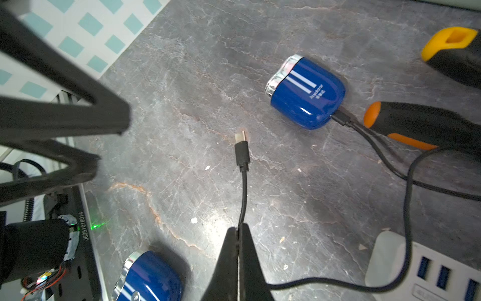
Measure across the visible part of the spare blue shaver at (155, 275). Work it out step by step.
Physical size ~ 6.0 cm
Edge pixels: (120, 275), (178, 275)
Size in pixels = 178 - 120 = 58 px
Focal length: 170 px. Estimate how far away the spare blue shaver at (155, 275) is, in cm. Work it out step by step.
Distance = focal length * physical size / size in pixels = 170 * 6.0 / 58 = 17.6 cm
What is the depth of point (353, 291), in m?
0.14
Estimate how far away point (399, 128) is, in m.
0.13
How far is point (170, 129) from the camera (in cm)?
24.6
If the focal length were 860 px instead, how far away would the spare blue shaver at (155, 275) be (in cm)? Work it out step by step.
Distance = focal length * physical size / size in pixels = 860 * 6.0 / 58 = 89.0 cm
